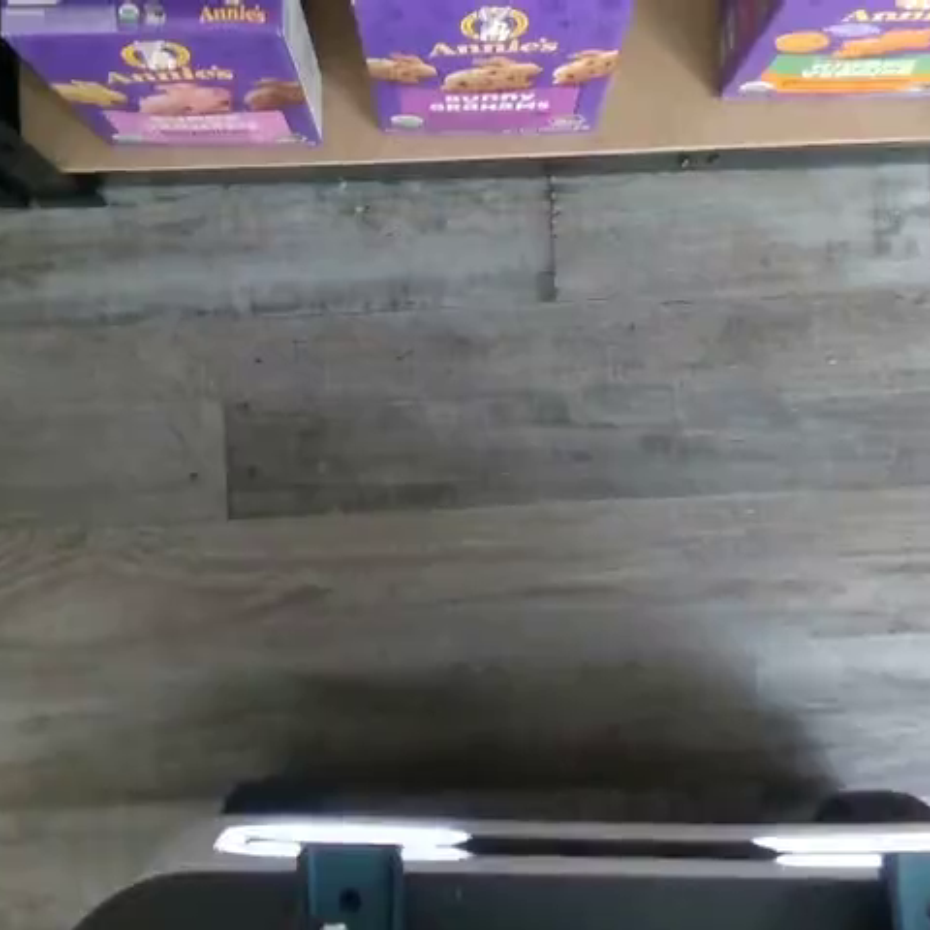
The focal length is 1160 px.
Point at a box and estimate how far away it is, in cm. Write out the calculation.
Location: (524, 68)
Edges: (369, 66), (615, 66)
Span in pixels = 615 - 369 = 246 px
Actual span ≈ 13.7 cm
Distance from the camera = focal length * actual span / span in pixels = 1160 * 13.7 / 246 = 64.6 cm
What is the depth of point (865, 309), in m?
0.820
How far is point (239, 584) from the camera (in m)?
0.828
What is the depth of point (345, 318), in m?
0.833
